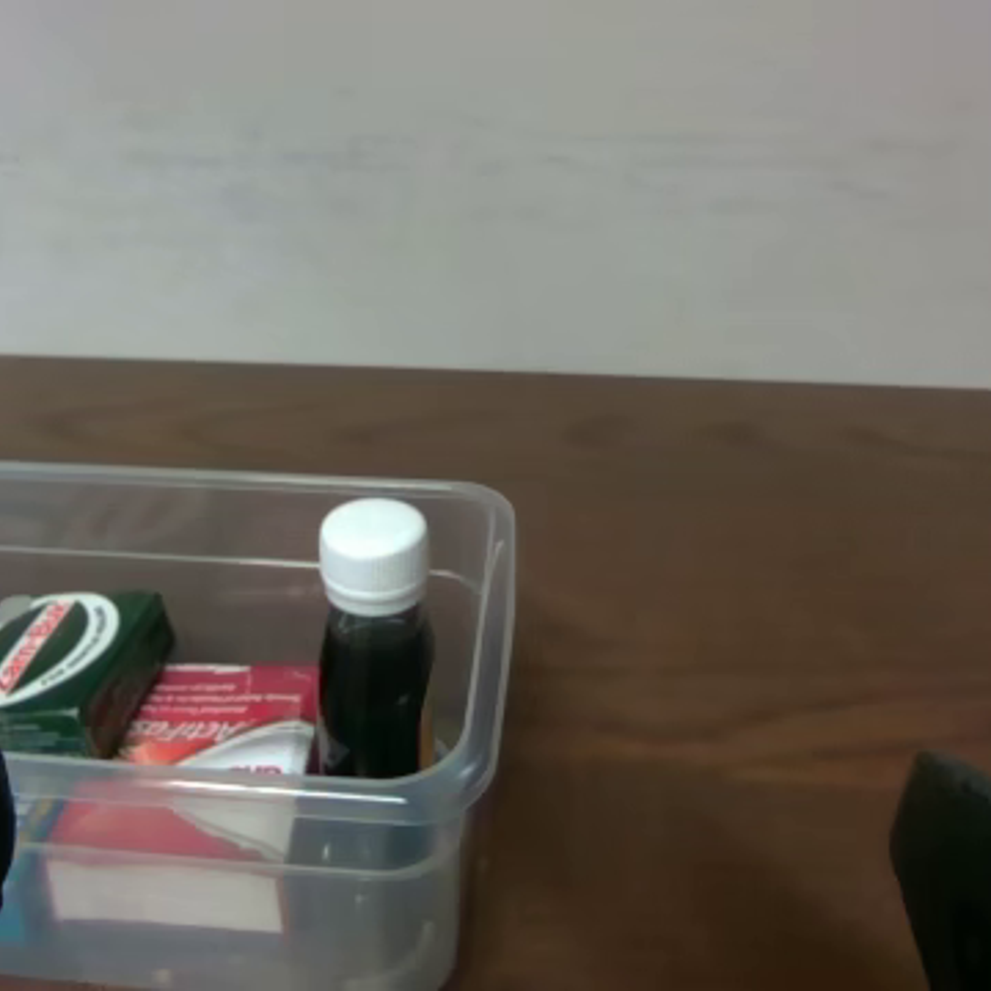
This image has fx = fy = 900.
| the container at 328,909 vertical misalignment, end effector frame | Down by 11.8 centimeters. |
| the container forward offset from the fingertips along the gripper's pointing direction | 8.8 centimeters. |
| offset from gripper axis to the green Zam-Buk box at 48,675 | Left by 12.5 centimeters; down by 9.4 centimeters. |
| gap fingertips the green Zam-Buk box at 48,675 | 21.9 centimeters. |
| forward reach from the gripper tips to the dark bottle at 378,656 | 13.4 centimeters. |
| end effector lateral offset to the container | Left by 3.1 centimeters. |
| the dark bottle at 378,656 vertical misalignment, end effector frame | Down by 7.3 centimeters. |
